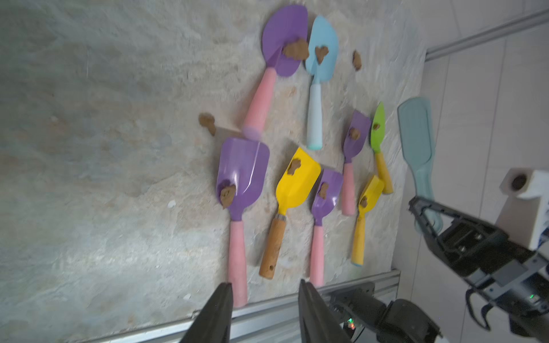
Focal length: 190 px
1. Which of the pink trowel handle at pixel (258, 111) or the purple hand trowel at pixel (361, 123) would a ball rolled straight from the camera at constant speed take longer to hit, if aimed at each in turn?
The purple hand trowel
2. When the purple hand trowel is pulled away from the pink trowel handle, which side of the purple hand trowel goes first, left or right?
Right
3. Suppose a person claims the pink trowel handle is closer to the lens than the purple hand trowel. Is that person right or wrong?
Right
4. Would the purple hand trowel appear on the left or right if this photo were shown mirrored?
Left
